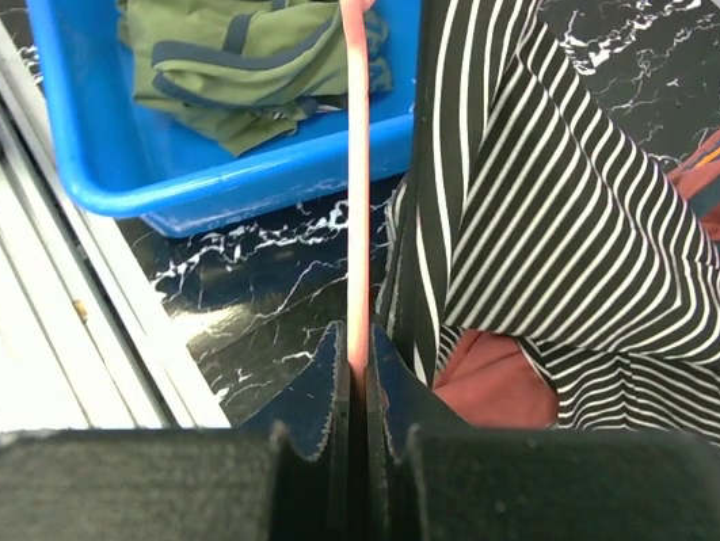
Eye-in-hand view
In the real scene, the spot at pixel (4, 326) and the spot at pixel (496, 369) are separated by 39.6 cm, point to point.
Measured point to point, the spot at pixel (326, 152) and the spot at pixel (378, 400) are 29.7 cm apart.
As for the spot at pixel (152, 197) and the spot at pixel (378, 400), the farther away is the spot at pixel (152, 197).
From the camera's viewpoint, the farther of the spot at pixel (328, 377) and the spot at pixel (387, 155) is the spot at pixel (387, 155).
The spot at pixel (496, 369) lies at roughly 39.2 cm from the camera.
The spot at pixel (326, 152) lies at roughly 36.7 cm from the camera.
From the viewpoint of this photo, the spot at pixel (4, 326) is 43.5 cm away.
